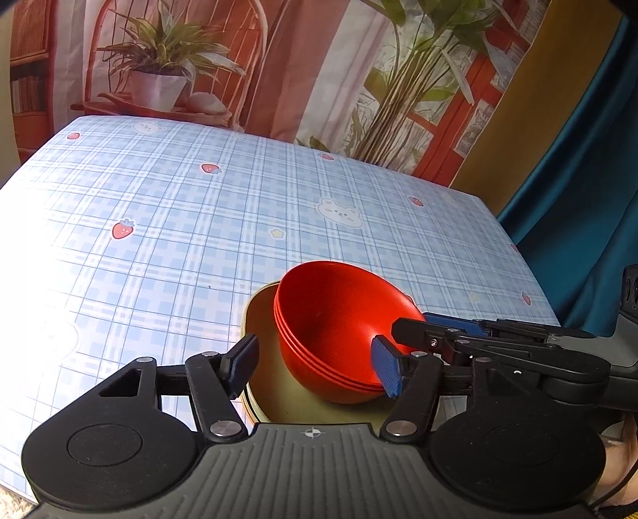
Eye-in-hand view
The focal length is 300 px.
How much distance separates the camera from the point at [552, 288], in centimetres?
Approximately 47.8 centimetres.
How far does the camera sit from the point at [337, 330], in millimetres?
About 219 millimetres.
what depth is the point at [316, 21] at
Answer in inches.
Around 16.1 inches.
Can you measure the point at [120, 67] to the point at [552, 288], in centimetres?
Estimated: 102.9 centimetres.
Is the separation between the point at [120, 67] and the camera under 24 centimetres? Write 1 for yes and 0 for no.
0
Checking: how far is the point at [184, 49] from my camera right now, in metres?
Close to 0.426 metres.
